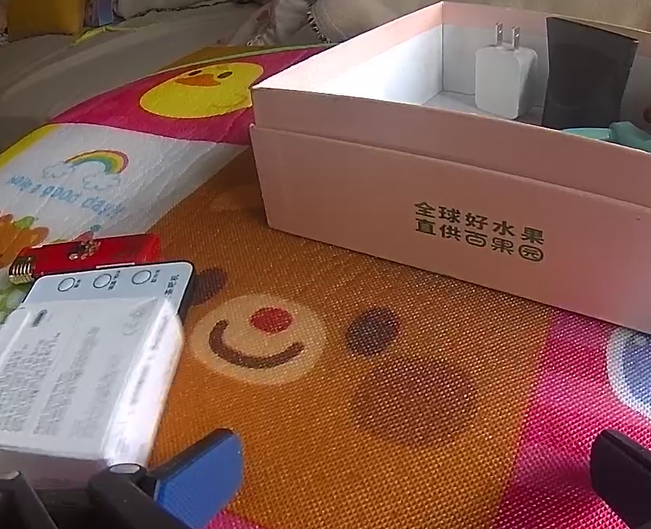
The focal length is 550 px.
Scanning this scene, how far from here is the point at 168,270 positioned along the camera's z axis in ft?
0.721

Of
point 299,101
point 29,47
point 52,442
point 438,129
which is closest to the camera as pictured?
point 52,442

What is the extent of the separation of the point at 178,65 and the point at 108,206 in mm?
311

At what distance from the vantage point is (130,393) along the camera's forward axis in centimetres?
14.9

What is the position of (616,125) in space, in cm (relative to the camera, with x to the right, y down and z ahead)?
(15.6, -7.9, 26.4)

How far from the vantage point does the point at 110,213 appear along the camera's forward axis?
11.27 inches

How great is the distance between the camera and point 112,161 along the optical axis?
336 millimetres

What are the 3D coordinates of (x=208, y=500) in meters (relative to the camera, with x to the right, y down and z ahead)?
(-0.027, 0.051, 0.111)

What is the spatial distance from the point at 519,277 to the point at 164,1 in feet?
4.657

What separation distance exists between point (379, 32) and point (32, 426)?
0.243 meters

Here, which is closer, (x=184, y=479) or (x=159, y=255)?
(x=184, y=479)

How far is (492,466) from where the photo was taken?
141 millimetres

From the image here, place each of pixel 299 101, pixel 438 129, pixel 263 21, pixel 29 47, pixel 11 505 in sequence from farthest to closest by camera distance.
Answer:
1. pixel 29 47
2. pixel 263 21
3. pixel 299 101
4. pixel 438 129
5. pixel 11 505

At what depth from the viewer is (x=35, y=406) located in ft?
0.482

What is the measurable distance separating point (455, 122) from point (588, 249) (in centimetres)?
6.0

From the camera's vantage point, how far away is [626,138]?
25.4 cm

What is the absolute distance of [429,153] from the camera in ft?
0.593

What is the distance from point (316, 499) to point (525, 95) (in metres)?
0.271

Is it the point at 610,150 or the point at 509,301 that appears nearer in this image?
the point at 610,150

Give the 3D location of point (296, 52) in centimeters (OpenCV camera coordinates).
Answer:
(-3.1, -19.4, 48.0)

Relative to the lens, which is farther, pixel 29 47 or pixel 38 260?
pixel 29 47

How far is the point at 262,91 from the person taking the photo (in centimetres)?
20.8

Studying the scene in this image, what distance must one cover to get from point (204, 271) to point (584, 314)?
0.153 meters
